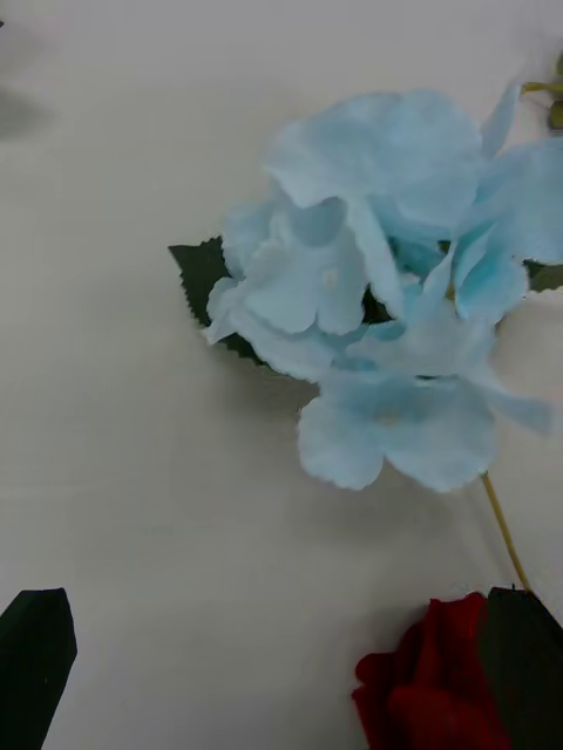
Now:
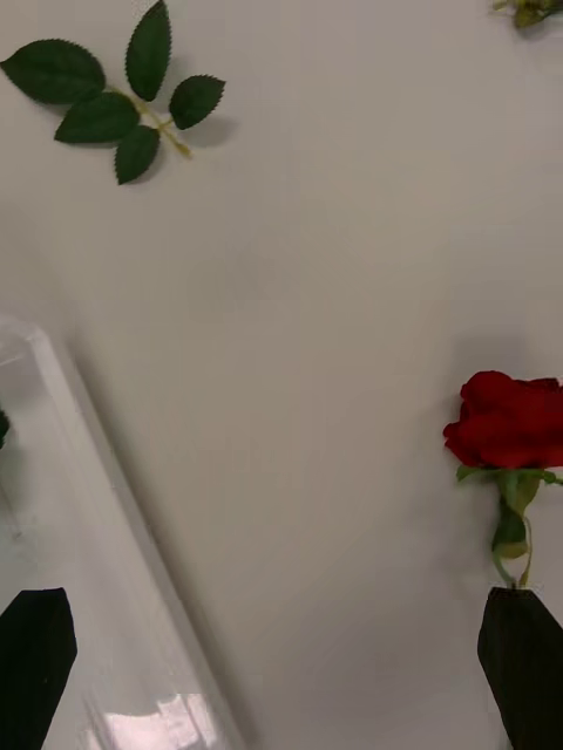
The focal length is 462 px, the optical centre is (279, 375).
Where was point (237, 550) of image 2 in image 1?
out of view
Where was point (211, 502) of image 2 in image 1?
out of view
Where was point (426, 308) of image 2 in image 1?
[273, 529]
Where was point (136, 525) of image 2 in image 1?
out of view
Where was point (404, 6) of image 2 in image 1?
[393, 39]
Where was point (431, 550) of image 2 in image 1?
out of view
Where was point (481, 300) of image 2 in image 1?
[377, 536]
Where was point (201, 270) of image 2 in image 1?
out of view
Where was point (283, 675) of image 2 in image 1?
out of view
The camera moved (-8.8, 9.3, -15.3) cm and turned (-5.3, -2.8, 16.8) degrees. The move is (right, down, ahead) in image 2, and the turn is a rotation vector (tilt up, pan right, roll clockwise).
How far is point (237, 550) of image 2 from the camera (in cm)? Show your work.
In image 1: out of view, so can't triangulate
Depth by eye ≈ 30.9 cm
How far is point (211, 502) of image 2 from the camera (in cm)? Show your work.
In image 1: out of view, so can't triangulate
Depth by eye ≈ 30.9 cm
